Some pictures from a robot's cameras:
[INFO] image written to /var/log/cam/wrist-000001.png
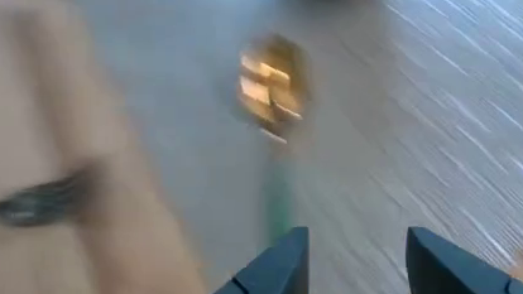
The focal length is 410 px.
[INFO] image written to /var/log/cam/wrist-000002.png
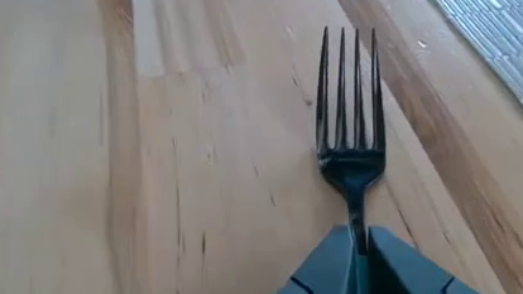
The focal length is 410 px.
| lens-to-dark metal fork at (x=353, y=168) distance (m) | 0.116 |
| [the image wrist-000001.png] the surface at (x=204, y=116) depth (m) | 0.244 |
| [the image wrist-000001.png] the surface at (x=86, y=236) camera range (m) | 0.202 |
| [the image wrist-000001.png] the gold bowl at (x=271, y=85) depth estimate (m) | 0.252 |
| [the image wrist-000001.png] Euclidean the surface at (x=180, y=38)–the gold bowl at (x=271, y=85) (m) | 0.075 |
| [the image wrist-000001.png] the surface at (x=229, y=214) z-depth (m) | 0.204 |
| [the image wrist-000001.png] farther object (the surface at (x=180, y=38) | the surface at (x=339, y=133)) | surface at (x=180, y=38) |
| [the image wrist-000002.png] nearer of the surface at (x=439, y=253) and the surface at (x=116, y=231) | surface at (x=439, y=253) |
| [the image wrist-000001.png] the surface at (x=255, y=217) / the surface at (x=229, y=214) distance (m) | 0.013 |
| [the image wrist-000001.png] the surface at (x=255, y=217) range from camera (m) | 0.202 |
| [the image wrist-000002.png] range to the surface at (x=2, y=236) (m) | 0.123 |
